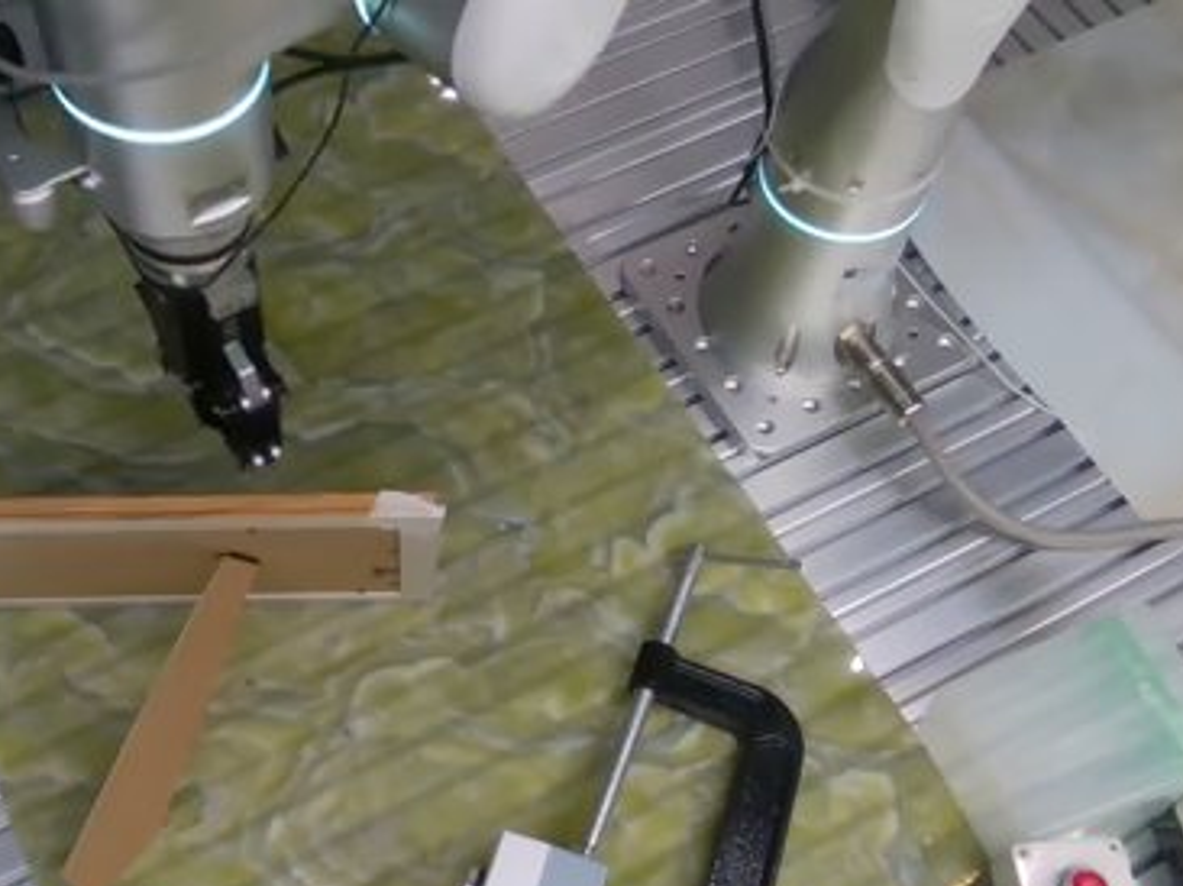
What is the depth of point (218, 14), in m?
0.629
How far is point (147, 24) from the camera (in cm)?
61.6
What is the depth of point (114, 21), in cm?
61.3
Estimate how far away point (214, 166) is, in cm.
70.3
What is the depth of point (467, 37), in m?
0.620
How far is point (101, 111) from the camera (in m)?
0.664
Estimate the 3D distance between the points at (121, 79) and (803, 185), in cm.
56.9
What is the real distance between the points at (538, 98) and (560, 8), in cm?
4.7
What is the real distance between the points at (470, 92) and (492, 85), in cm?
1.3
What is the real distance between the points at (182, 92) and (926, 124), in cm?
55.0
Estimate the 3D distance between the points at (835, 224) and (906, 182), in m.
0.057
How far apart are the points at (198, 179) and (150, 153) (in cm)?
2.5
